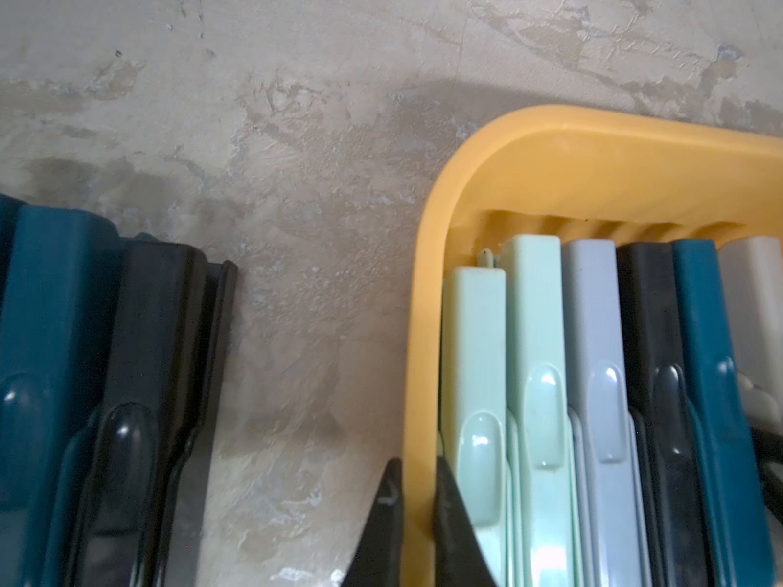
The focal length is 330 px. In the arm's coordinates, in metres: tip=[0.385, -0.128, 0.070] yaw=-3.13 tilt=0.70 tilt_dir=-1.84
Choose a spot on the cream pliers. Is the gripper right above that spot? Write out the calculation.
Cream pliers: at (757, 316)
Going straight down, the gripper lands at: (398, 433)
Offset right in the image ≈ 0.162 m
Offset up in the image ≈ 0.047 m
Image right, in the arm's axes = (cos(yaw), sin(yaw)) = (cos(-3.13), sin(-3.13)) = (-1.000, -0.012)
Image up, in the arm's axes = (-sin(yaw), cos(yaw)) = (0.012, -1.000)
Move = offset right * image right + offset up * image up = 0.162 * (-1.000, -0.012) + 0.047 * (0.012, -1.000) = (-0.161, -0.049) m
Goal = tip + move = (0.385, -0.128) + (-0.161, -0.049) = (0.224, -0.177) m
Length of the move = sqrt((-0.161)^2 + (-0.049)^2) = 0.168 m
Lined up (within 0.02 m)? 0.168 >= 0.02, so no
